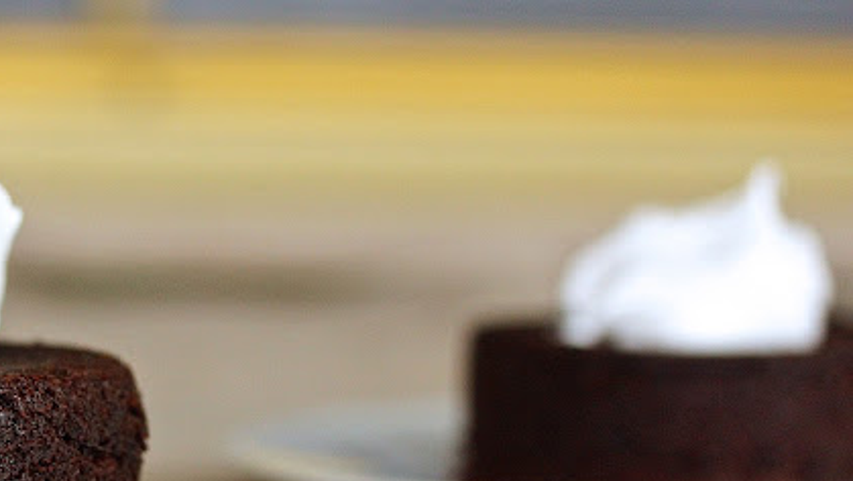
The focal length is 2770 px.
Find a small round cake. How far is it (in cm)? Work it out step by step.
Location: (674, 363)
Edge pixels: (467, 433), (845, 323)
Size in pixels = sqrt((845 - 467)**2 + (433 - 323)**2) = 394 px
Physical size ~ 8.3 cm
Depth = focal length * physical size / size in pixels = 2770 * 8.3 / 394 = 58.4 cm
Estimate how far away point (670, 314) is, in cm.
58.3
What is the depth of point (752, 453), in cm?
57.7
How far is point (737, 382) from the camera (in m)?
0.57
